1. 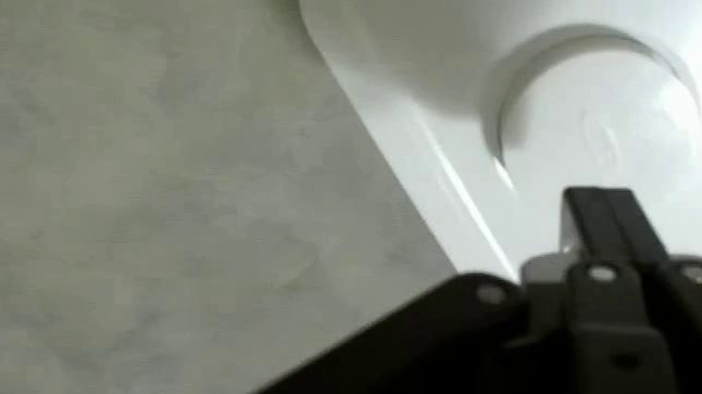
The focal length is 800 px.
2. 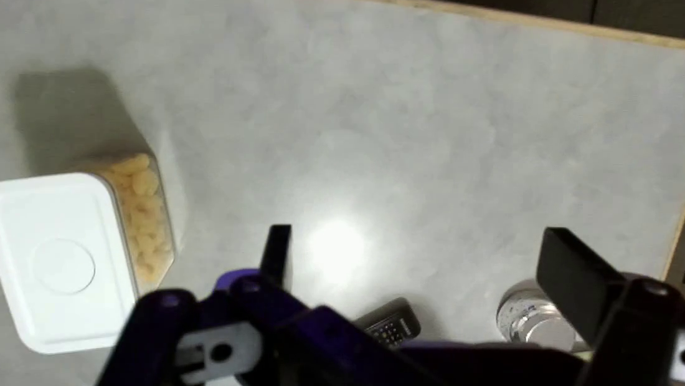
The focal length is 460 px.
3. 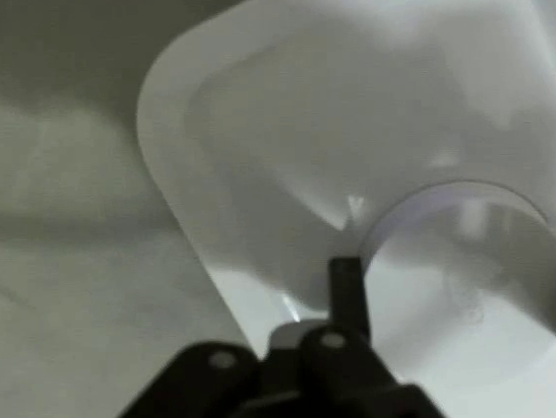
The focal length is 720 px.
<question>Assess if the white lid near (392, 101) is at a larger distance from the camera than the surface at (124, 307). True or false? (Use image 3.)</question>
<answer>false</answer>
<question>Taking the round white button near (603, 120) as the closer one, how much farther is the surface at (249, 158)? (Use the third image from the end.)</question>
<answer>about 21.0 cm</answer>
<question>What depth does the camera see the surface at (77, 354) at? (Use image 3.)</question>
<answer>about 27.9 cm</answer>
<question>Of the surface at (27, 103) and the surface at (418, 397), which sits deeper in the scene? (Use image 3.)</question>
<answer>the surface at (27, 103)</answer>
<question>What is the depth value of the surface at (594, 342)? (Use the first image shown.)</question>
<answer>about 9.9 cm</answer>
